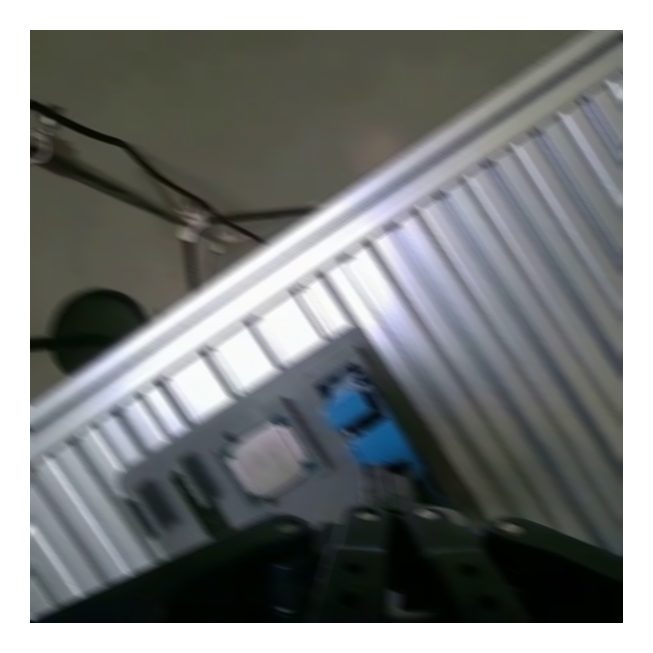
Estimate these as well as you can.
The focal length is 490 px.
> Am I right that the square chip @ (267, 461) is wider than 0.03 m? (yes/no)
yes
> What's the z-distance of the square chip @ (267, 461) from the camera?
0.331 m
